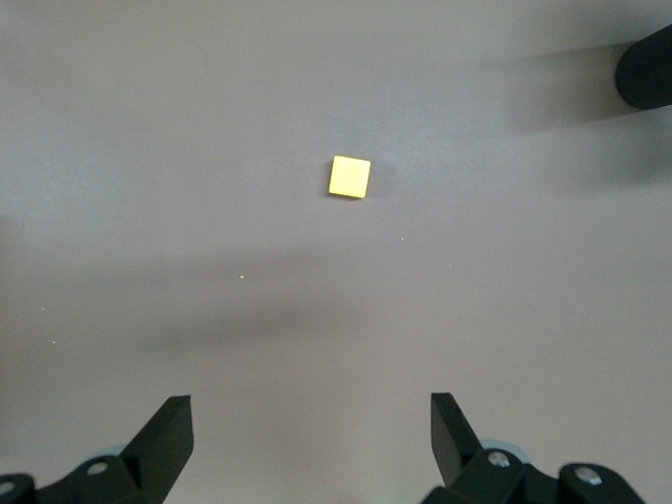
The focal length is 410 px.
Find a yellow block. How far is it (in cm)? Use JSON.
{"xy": [349, 172], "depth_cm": 54.7}
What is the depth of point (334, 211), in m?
0.60
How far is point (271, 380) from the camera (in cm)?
63.5
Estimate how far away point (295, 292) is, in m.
0.61
